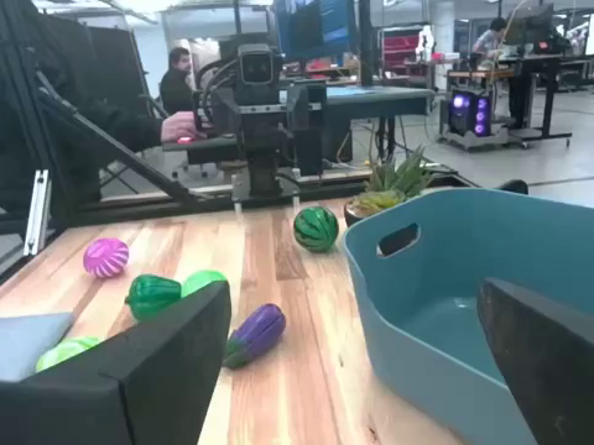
Question: Project the fingertip-to-round lime-green toy at (63, 347) vector onto the approach axis: how long is it (m)? Answer in a sentence.
Answer: Looking down the gripper's axis, the fingertips are behind the round lime-green toy at (63, 347) by 0.176m.

Question: For alignment with the round lime-green toy at (63, 347), how should the TCP move across and up or down in its own frame (m)? Answer in a sentence.
Answer: For a straight-on approach to the round lime-green toy at (63, 347), shift the end effector 0.219m left and 0.154m down.

